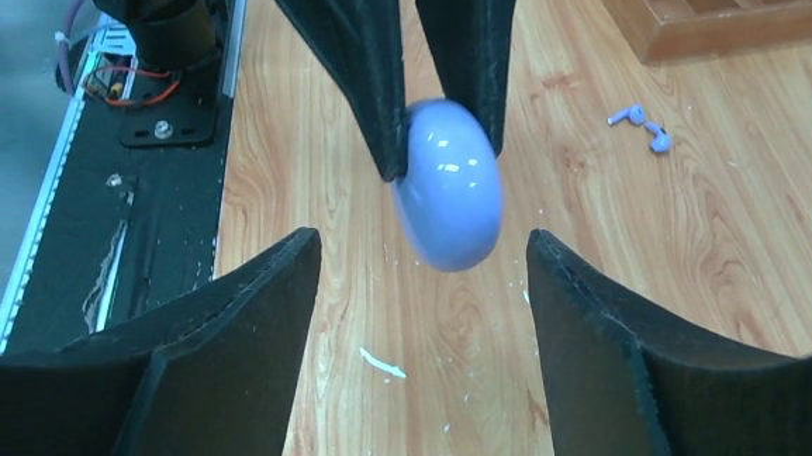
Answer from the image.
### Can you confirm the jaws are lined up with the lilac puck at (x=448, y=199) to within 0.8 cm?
nope

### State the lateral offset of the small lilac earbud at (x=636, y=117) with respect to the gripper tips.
right 16.9 cm

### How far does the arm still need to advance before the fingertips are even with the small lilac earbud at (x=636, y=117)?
roughly 25.5 cm

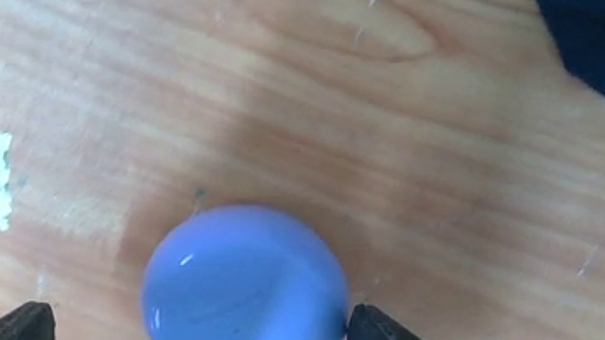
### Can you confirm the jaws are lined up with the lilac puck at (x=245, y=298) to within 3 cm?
yep

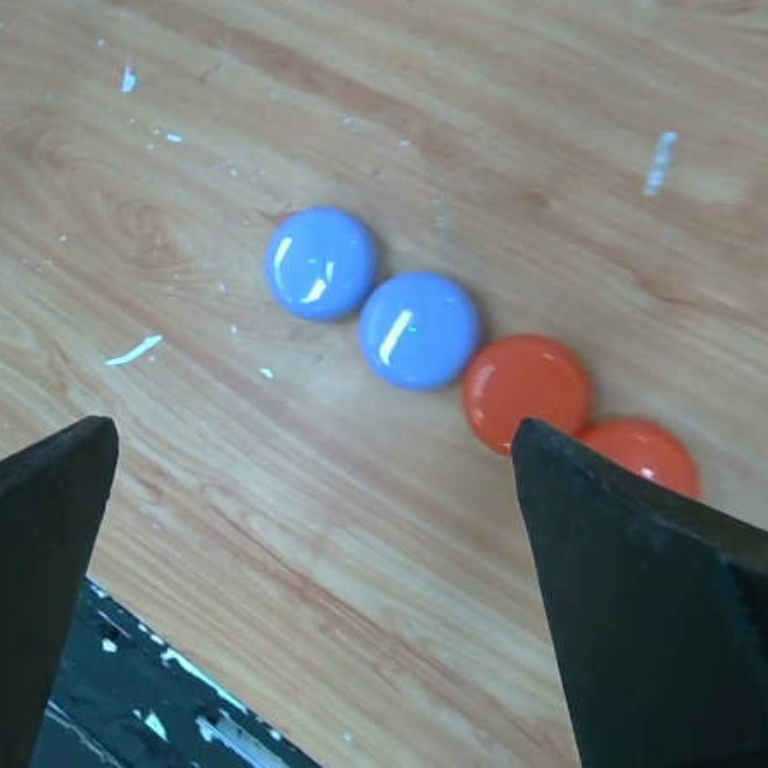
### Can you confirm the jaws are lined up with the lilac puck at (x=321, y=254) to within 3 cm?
nope

